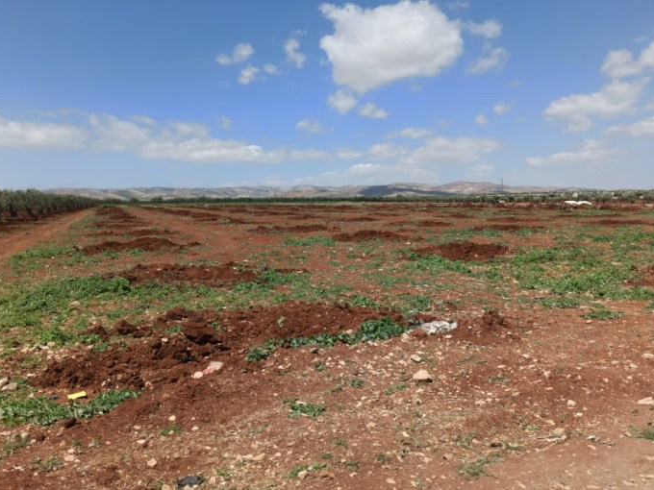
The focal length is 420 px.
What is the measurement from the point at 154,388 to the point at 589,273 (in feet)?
47.3

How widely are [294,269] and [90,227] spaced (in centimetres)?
3040

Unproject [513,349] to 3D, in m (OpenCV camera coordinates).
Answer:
(3.63, 2.04, 8.26)

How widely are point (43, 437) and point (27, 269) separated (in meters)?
14.7

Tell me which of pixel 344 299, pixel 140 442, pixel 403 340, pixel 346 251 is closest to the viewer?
pixel 140 442

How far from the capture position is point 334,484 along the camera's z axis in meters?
4.62

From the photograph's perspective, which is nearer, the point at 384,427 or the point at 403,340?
the point at 384,427

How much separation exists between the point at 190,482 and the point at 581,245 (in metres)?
22.0

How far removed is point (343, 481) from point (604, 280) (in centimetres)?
1258

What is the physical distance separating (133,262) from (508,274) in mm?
15666

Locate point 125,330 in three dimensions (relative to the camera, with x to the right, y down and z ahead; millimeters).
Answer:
(-4637, 1961, 9514)

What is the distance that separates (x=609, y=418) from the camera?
5.83 metres

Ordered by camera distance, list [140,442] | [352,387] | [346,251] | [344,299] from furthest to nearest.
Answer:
[346,251] → [344,299] → [352,387] → [140,442]

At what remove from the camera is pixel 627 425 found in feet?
18.5

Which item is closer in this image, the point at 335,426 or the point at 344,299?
the point at 335,426

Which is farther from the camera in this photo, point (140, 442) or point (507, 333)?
point (507, 333)

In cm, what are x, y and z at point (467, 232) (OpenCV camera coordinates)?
(961, -81, 2881)

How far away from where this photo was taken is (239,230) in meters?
34.6

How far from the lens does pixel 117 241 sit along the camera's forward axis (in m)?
26.1

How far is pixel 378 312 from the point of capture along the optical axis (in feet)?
33.2

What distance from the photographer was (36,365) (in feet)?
26.0

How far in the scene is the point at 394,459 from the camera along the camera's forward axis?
5.06m

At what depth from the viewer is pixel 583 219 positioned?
38580mm
